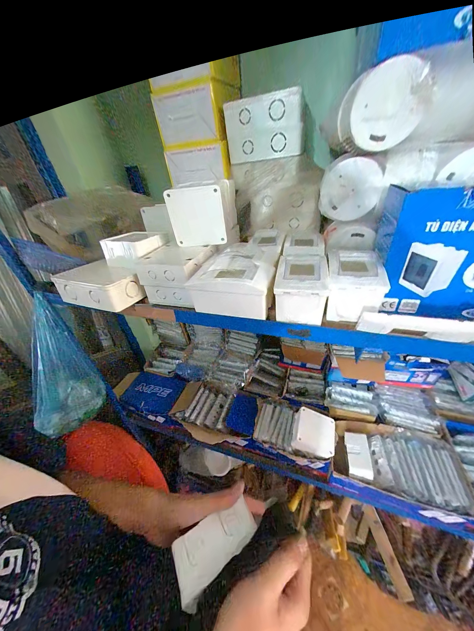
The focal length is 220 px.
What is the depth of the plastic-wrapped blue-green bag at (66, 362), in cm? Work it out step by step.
Edges: (41, 292), (46, 436)
Physical size ≈ 38.2 cm
Size in the image = √((46 - 41)² + (436 - 292)²) = 144 px
Distance from the camera = focal length · physical size / size in the image = 220 · 38.2 / 144 = 58.4 cm
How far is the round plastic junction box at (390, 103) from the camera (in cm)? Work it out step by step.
Edges: (414, 54), (359, 150)
Physical size ≈ 16.6 cm
Size in the image = √((414 - 359)² + (150 - 54)²) = 111 px
Distance from the camera = focal length · physical size / size in the image = 220 · 16.6 / 111 = 32.9 cm
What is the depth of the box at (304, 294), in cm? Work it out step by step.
Edges: (301, 255), (301, 324)
Physical size ≈ 10.6 cm
Size in the image = 324 - 255 = 69 px
Distance from the camera = focal length · physical size / size in the image = 220 · 10.6 / 69 = 33.8 cm
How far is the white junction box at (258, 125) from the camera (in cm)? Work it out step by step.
Edges: (225, 129), (304, 118)
Physical size ≈ 17.1 cm
Size in the image = √((304 - 225)² + (129 - 118)²) = 80 px
Distance from the camera = focal length · physical size / size in the image = 220 · 17.1 / 80 = 47.0 cm
